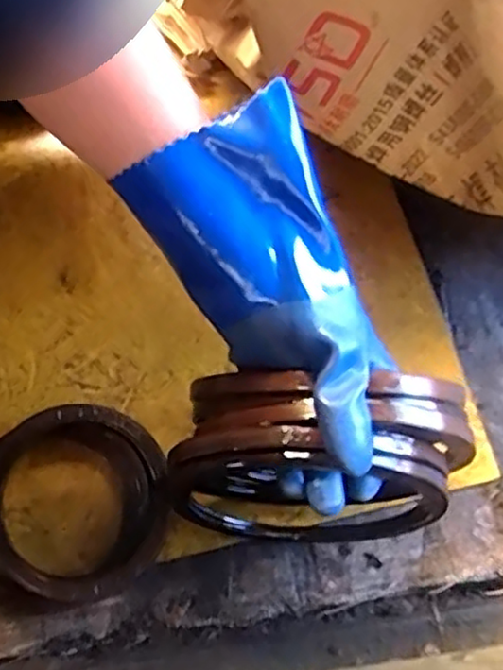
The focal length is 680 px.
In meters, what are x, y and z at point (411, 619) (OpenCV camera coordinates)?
(0.119, 0.214, 0.538)

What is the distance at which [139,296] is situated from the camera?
23.53 inches

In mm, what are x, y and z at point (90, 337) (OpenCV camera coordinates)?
(-142, 2, 585)

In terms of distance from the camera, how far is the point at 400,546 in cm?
56.4

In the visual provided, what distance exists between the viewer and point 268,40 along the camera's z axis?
19.85 inches

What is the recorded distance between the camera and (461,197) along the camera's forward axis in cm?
59.3

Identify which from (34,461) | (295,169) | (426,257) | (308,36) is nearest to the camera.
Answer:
(295,169)

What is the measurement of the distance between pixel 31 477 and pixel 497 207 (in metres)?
0.437

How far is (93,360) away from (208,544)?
181 mm

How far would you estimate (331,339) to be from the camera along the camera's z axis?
0.371m

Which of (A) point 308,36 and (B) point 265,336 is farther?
(A) point 308,36

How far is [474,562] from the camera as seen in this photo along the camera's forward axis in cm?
56.4

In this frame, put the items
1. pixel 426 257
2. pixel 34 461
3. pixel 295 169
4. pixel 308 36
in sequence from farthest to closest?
pixel 426 257 > pixel 34 461 > pixel 308 36 > pixel 295 169

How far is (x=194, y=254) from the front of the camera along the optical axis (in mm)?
389

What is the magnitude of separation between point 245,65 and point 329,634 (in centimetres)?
46.6

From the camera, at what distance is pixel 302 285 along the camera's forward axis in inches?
14.81

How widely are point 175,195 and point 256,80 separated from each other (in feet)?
0.864

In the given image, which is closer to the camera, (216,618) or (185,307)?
(216,618)

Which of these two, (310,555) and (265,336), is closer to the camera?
(265,336)

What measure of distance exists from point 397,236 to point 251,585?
0.325 m

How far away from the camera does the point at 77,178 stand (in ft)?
2.035

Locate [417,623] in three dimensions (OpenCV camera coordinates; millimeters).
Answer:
(123, 216, 536)

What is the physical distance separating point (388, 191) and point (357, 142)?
0.070 meters
